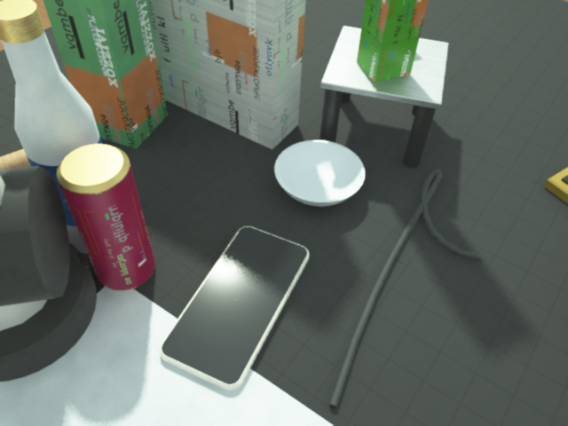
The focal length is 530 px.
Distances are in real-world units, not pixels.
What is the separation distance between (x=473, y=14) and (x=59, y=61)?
63.4 centimetres

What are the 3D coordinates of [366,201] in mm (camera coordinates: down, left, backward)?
(-13, -89, -563)

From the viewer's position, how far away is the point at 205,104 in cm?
63.0

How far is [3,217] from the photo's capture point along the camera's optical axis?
0.34m

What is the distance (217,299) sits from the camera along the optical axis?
0.46 meters

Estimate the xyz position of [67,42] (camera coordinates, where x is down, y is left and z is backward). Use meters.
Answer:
(-0.172, 0.218, -0.529)

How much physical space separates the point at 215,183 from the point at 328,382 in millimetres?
252

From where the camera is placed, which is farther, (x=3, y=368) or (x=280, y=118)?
(x=280, y=118)

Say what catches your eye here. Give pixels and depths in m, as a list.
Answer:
- bowl (319, 172): 0.584 m
- can (107, 215): 0.399 m
- phone (235, 308): 0.458 m

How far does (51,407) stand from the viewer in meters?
0.40

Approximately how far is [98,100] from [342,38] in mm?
282

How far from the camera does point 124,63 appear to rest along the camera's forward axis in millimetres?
536

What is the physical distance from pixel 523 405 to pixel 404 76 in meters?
0.33

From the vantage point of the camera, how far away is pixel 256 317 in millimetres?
453

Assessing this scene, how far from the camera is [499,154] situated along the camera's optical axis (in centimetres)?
61.9

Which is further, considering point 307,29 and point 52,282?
point 307,29

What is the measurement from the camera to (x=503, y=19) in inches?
32.92
